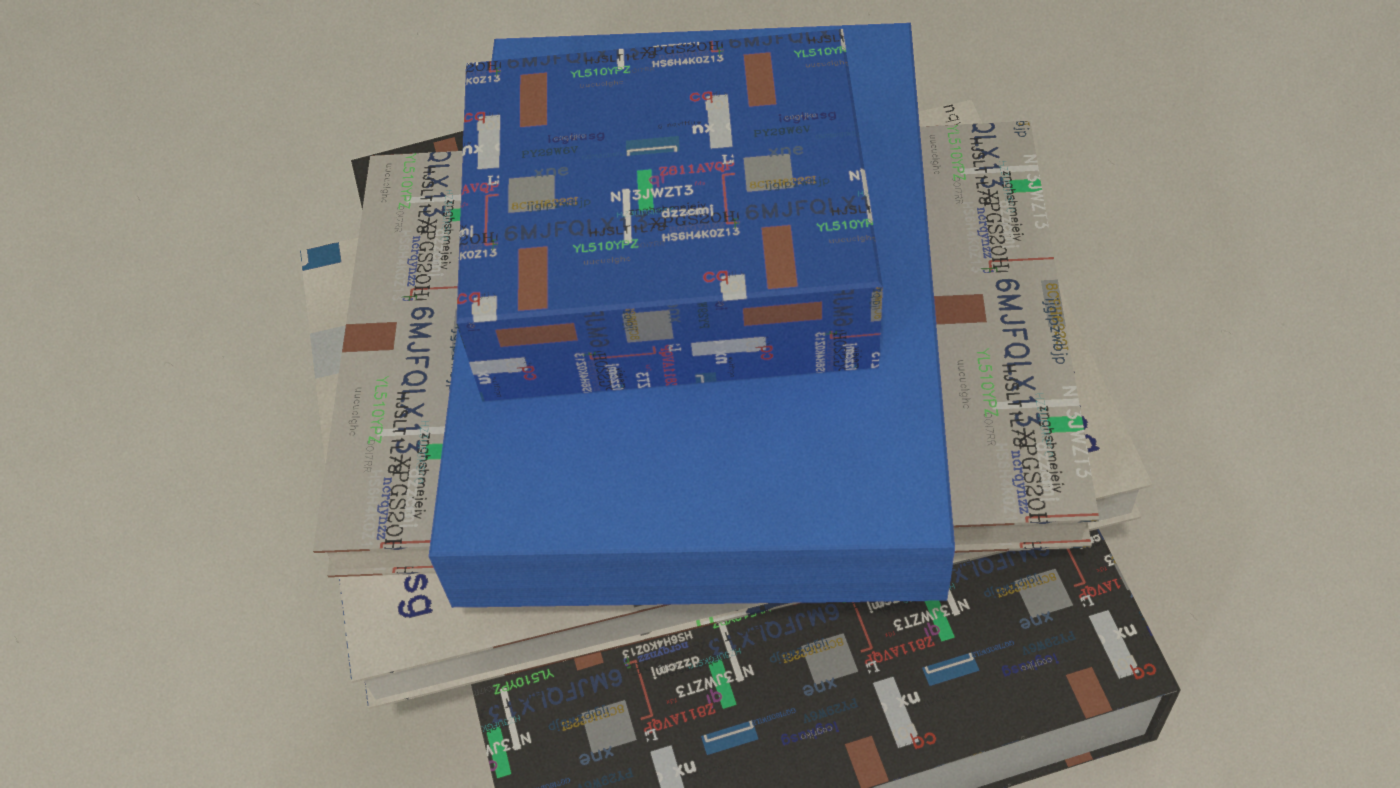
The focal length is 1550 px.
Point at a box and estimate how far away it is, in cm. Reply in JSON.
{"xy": [665, 218], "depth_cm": 32.6}
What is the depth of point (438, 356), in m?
0.380
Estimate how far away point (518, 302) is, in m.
0.317
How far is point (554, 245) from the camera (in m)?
0.324
